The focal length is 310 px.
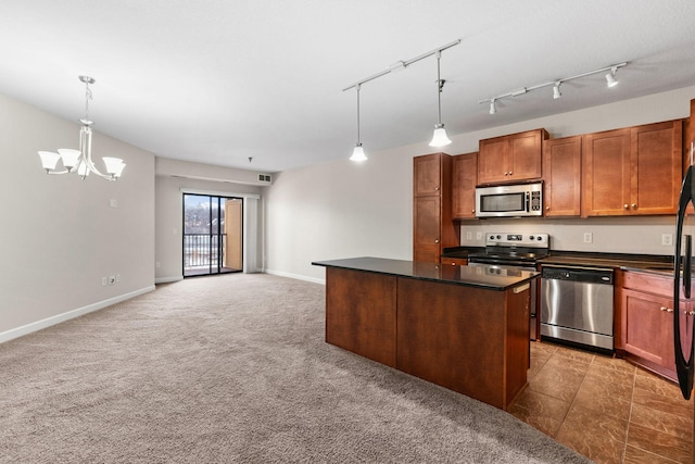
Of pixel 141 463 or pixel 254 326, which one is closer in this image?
pixel 141 463

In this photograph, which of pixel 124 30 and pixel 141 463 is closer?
pixel 141 463

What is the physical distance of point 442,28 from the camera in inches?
86.3

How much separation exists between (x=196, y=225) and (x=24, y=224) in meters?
4.80

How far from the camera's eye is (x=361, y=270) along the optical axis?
9.23 ft

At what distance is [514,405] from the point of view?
2227 mm

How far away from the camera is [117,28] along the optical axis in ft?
7.12

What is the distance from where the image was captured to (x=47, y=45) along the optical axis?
7.77 feet

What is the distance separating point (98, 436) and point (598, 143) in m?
4.88

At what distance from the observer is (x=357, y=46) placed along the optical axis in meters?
2.40

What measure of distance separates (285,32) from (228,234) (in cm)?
754

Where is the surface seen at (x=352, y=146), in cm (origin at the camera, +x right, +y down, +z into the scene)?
(8, -147, 538)

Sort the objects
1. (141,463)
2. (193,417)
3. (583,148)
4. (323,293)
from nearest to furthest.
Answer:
(141,463), (193,417), (583,148), (323,293)

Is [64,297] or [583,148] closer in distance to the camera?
[583,148]

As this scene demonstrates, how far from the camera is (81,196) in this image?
4.27 meters

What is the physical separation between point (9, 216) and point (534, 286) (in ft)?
18.8

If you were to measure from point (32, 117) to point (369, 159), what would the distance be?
464cm

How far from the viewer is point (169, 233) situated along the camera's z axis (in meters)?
6.98

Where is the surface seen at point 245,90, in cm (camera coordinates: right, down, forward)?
(-103, -144, 319)

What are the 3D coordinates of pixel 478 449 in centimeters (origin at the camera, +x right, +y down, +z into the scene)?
(74, 122, 176)

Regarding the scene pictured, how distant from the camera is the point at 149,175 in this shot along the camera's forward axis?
5848 mm

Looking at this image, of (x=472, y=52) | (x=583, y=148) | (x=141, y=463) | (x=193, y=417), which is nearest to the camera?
(x=141, y=463)

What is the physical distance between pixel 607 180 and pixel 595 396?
2.18 meters
